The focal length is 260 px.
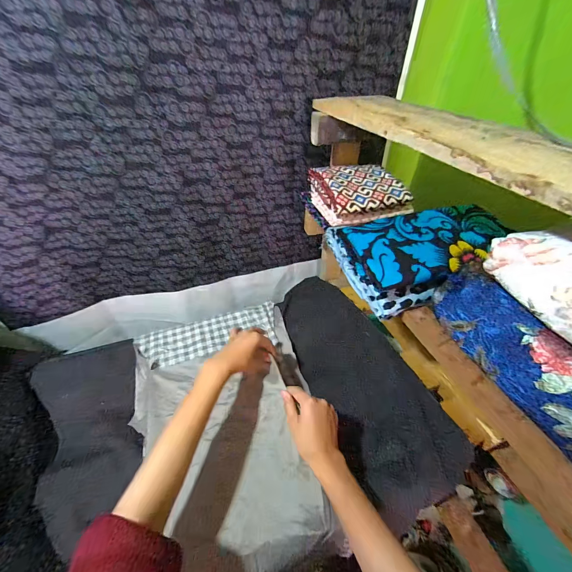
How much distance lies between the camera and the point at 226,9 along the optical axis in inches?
17.87

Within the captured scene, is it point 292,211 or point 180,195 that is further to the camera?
point 292,211

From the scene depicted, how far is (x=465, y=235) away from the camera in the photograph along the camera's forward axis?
43.0cm

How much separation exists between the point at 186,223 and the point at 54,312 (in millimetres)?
429

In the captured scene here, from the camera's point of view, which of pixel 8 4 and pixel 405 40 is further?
pixel 405 40

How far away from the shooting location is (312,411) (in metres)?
0.385

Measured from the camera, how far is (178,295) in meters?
0.850

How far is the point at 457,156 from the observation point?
0.285 m

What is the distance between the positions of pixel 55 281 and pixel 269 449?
65.7cm

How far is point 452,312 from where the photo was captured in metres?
0.335

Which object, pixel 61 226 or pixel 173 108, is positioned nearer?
pixel 173 108

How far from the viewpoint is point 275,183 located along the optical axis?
0.685m

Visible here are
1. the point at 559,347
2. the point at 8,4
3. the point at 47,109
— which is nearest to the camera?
the point at 559,347

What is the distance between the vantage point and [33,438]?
45.2 cm

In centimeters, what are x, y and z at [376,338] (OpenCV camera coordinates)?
(21.2, 12.2, 61.4)

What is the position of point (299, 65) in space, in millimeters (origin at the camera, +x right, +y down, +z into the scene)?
(28, -453, 538)

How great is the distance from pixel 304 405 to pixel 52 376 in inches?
20.97

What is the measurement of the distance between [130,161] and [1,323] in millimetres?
535

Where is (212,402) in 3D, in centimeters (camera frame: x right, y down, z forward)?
(-10.8, 17.2, 38.7)

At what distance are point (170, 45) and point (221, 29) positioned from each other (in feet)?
0.314

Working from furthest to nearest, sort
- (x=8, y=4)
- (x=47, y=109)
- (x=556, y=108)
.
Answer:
(x=556, y=108) → (x=47, y=109) → (x=8, y=4)

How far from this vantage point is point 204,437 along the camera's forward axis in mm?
452

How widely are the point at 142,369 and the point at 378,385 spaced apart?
49.3 centimetres
